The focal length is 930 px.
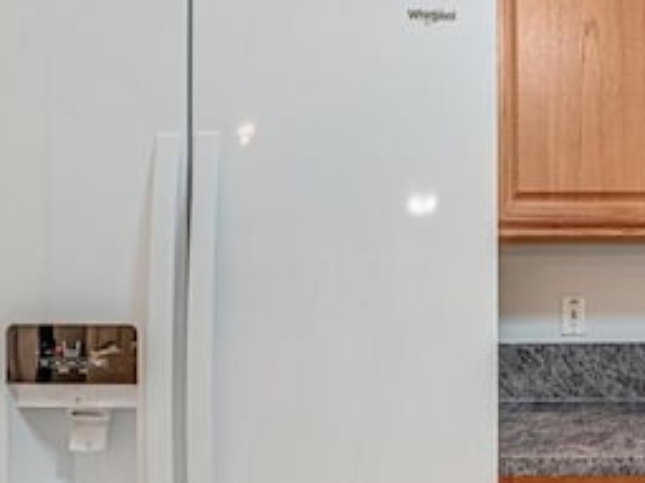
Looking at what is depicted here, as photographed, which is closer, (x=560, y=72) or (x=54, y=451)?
(x=54, y=451)

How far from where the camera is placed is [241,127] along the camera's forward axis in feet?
5.18

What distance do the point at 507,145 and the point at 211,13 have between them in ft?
2.70

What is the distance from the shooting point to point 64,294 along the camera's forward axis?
1584 millimetres

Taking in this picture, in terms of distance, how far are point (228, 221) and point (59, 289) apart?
0.30 m

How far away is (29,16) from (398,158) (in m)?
0.65

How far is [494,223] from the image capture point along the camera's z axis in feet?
5.13

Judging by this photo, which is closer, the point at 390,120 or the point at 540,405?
the point at 390,120

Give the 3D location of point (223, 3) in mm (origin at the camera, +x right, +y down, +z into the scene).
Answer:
(-160, -392, 1591)

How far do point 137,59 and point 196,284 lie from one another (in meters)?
0.39

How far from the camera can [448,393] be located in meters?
1.54

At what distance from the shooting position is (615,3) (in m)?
2.11

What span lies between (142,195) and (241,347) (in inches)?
11.7

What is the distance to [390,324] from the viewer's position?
1.55 metres

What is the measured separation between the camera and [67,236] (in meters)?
1.59

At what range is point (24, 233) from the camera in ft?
5.24

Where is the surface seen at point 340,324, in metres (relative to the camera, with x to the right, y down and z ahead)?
(0.03, 0.14, 1.56)

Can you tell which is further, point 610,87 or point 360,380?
point 610,87

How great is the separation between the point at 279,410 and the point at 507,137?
92 centimetres

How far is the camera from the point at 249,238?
157 cm

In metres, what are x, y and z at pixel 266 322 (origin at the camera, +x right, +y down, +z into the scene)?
(-0.09, 0.14, 1.56)
